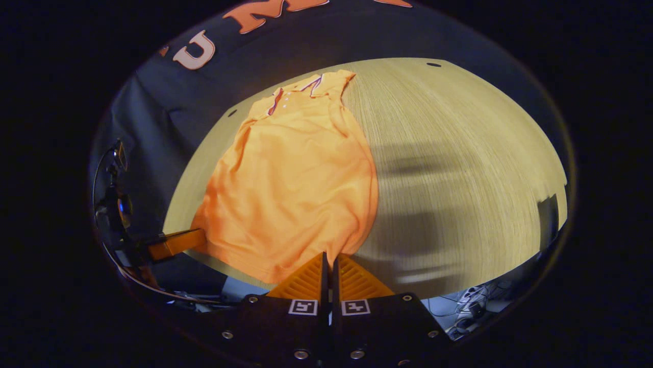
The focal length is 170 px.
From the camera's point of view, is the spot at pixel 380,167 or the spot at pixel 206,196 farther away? the spot at pixel 206,196
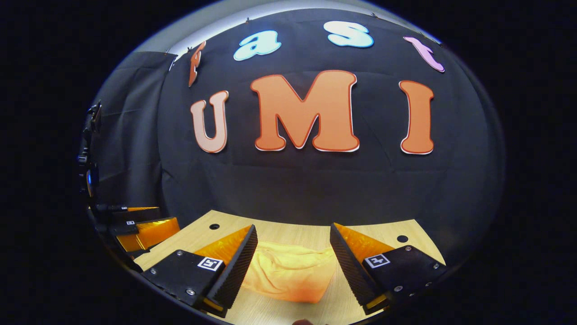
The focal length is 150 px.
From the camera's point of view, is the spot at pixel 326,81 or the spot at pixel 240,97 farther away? the spot at pixel 240,97
